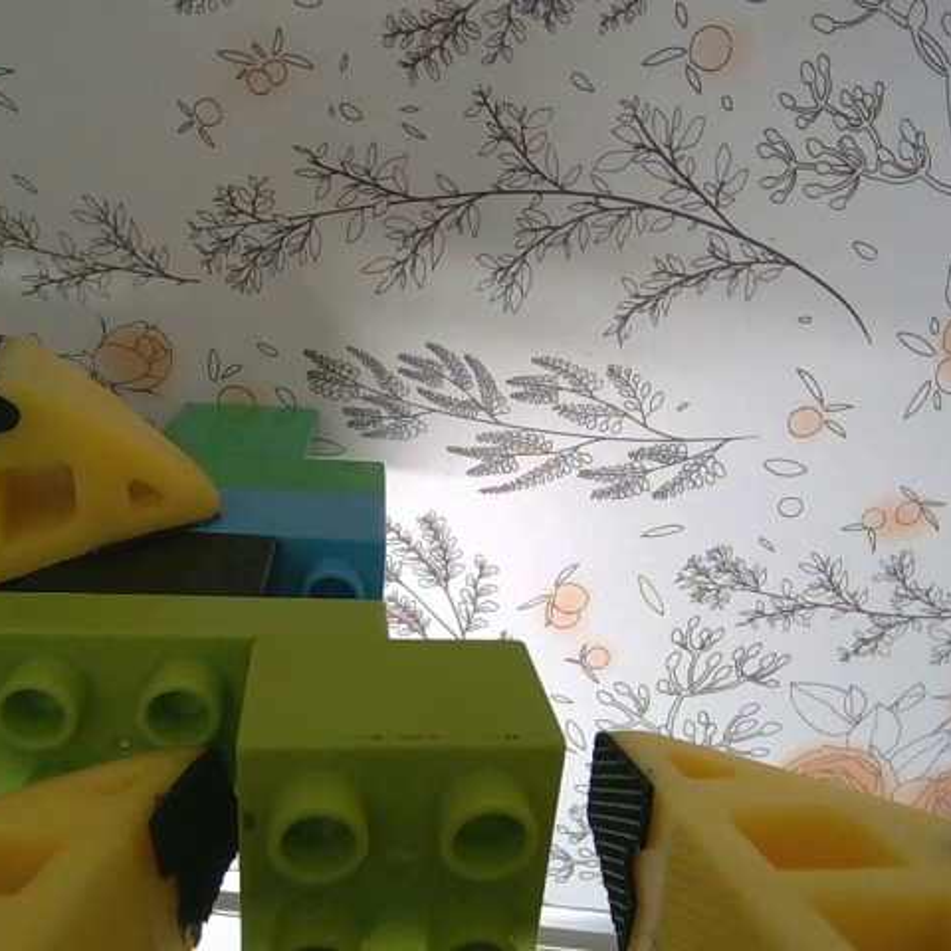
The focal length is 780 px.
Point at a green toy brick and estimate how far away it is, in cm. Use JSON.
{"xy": [401, 761], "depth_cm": 7.5}
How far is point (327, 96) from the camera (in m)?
0.166
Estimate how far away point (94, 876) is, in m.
0.062
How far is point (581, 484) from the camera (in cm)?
19.6
